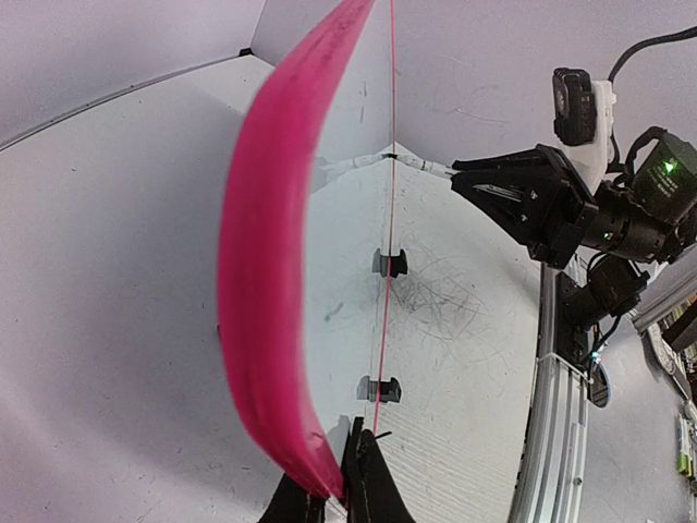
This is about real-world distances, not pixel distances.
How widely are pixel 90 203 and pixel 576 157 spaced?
44.9 centimetres

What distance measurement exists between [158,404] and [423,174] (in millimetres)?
540

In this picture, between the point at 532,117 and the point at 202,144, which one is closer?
the point at 202,144

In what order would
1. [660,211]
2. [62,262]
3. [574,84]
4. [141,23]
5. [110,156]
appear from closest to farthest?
[574,84] → [660,211] → [62,262] → [110,156] → [141,23]

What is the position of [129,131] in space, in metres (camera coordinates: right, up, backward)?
(-0.273, 0.161, -0.412)

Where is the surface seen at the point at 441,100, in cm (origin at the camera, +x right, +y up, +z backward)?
(18.7, 28.1, -62.1)

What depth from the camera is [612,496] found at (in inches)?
13.41

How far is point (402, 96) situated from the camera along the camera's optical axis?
64.9 centimetres

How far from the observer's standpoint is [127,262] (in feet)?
1.013

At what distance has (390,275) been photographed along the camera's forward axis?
0.436 metres

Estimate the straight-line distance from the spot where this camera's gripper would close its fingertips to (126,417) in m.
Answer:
0.223

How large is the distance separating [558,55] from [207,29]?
0.612 m

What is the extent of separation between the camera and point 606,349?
1.767ft

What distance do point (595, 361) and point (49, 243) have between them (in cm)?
73.4

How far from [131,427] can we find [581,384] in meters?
0.557

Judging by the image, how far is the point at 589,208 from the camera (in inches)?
8.71

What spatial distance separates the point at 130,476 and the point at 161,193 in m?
0.287

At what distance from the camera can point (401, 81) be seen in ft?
2.077

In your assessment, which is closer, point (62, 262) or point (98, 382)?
point (98, 382)

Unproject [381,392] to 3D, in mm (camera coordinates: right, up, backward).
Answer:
(39, -126, -321)

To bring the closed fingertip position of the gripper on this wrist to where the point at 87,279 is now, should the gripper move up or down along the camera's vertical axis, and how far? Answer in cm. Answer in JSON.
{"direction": "up", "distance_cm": 3.0}

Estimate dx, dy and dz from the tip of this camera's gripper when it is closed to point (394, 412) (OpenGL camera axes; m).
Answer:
(0.053, -0.097, -0.234)

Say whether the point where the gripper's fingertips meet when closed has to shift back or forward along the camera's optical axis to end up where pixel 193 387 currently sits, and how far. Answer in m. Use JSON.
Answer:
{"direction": "forward", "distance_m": 0.176}

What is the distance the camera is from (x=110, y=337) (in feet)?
0.860

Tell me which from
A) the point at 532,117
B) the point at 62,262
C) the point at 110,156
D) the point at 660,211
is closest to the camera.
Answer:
the point at 660,211

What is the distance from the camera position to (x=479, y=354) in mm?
417

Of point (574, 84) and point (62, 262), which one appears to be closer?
point (574, 84)
